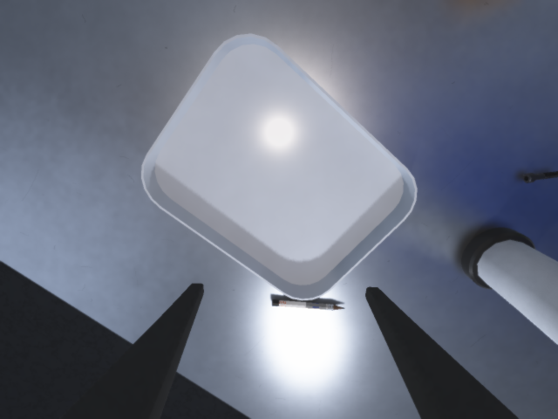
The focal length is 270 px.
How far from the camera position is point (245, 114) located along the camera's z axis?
0.328 meters

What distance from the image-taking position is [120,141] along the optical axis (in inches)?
13.43

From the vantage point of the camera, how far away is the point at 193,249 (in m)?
0.391

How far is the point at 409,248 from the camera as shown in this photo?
1.284ft

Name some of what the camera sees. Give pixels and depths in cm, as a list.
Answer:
- pencil [305, 305]: 41.4 cm
- bolt [539, 176]: 34.7 cm
- tray [275, 171]: 35.1 cm

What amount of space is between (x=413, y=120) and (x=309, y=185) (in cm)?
14.7

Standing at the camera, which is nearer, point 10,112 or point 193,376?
point 10,112

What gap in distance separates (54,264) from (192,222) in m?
0.229

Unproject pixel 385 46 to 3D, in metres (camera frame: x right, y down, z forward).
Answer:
(0.119, -0.182, 0.307)

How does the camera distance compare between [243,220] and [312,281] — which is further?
[312,281]

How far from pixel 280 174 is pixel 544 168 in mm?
340

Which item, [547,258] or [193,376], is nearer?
[547,258]

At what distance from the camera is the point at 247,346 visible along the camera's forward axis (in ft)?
1.483

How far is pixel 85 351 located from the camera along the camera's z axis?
128.0 cm

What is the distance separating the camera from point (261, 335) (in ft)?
1.457

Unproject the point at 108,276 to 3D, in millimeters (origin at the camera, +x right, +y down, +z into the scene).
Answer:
(-252, 99, 406)

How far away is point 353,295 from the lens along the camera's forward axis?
41.8 cm

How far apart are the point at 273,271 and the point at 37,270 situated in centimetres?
34.5
